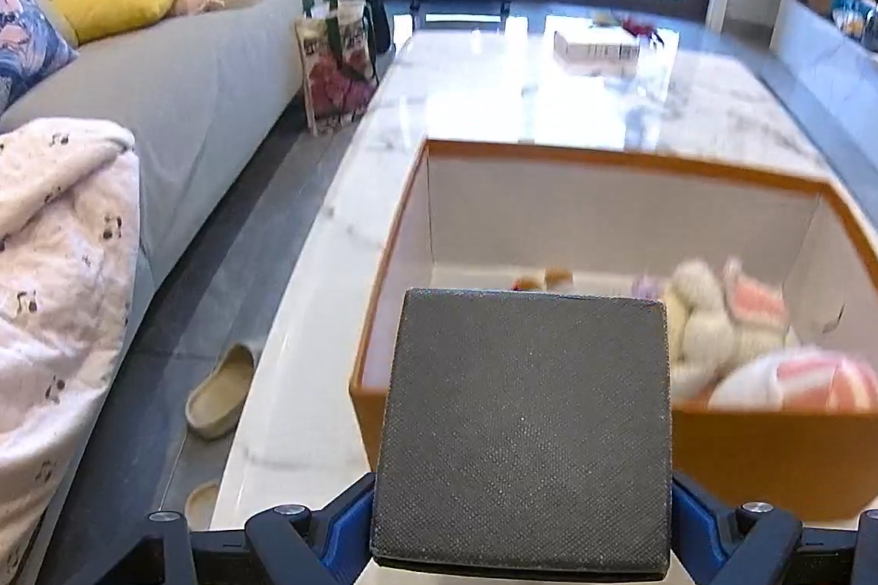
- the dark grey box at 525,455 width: 6.4 centimeters
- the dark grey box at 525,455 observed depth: 12.1 centimeters
